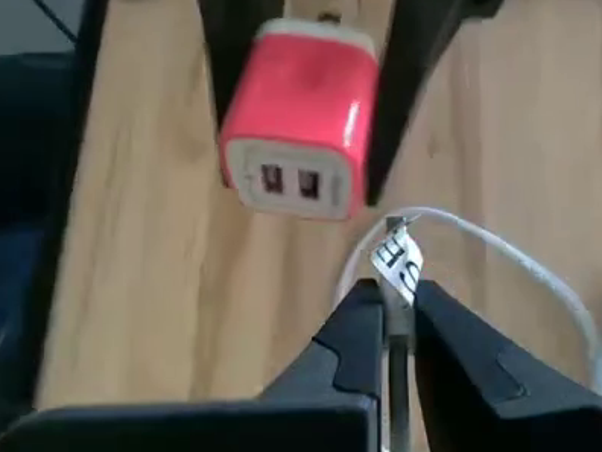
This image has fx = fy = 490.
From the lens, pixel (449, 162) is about 29.7 cm away.
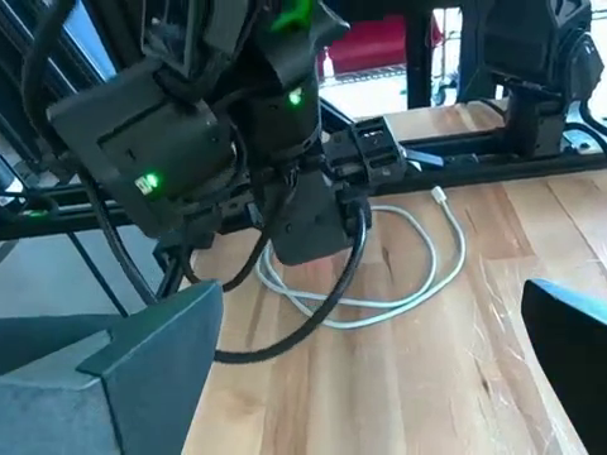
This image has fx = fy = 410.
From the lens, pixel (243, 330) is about 32.6 cm away.
